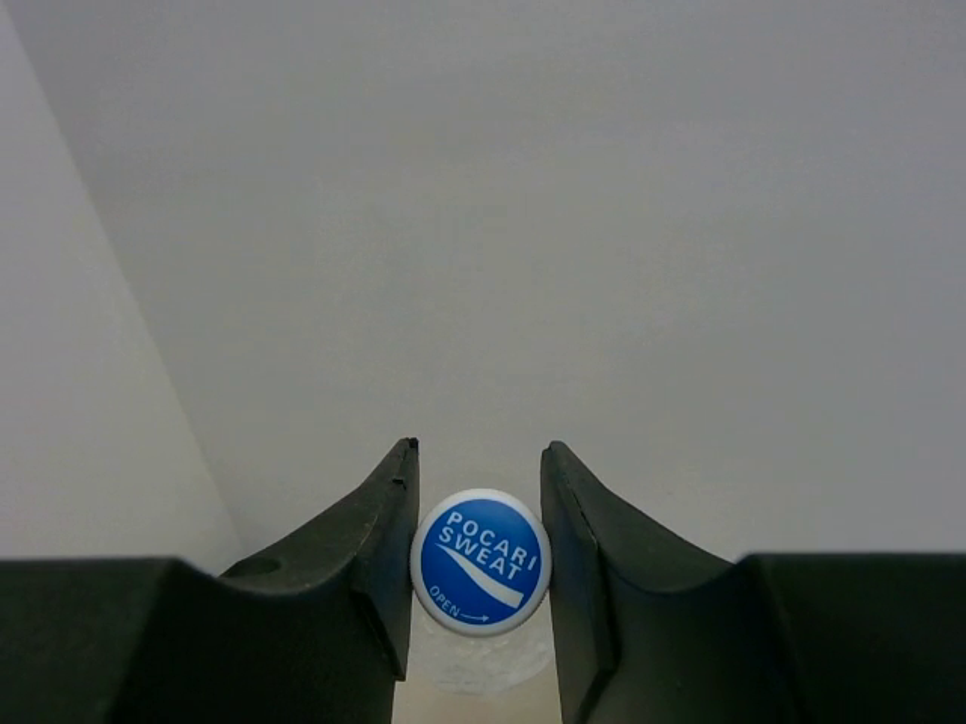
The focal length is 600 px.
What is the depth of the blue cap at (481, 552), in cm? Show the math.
Real size ≈ 2.7 cm
Edge pixels: (481, 490), (481, 635)
Size in pixels = 635 - 490 = 145 px
Distance from the camera = focal length · real size / size in pixels = 600 · 2.7 / 145 = 11.2 cm
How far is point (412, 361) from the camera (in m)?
0.52
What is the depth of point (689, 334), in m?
0.37
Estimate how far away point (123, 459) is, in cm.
78.4
